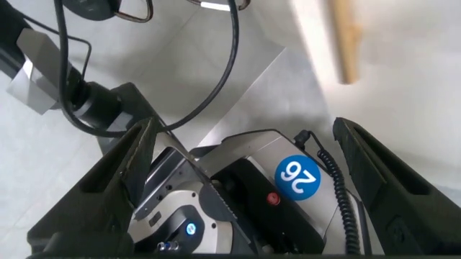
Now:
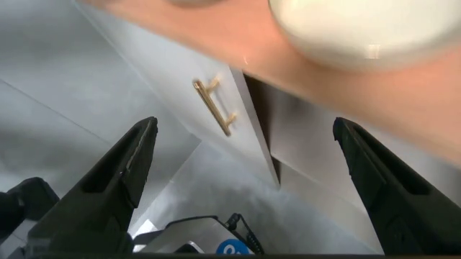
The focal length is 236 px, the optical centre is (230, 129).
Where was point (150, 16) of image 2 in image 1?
out of view
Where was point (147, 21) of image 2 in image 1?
out of view
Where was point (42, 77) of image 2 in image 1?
out of view
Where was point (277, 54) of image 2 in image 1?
out of view
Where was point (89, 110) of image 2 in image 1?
out of view
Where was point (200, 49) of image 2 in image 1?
out of view
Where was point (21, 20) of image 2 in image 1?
out of view
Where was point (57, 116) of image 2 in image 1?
out of view
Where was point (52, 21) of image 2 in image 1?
out of view
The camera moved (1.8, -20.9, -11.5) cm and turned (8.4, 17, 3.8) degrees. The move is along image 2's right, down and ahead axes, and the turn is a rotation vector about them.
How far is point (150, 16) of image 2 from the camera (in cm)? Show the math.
Same point in image 1: out of view, so can't triangulate
Depth ≈ 29.5 cm
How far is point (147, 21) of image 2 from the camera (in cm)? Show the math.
Same point in image 1: out of view, so can't triangulate
Depth ≈ 29.2 cm
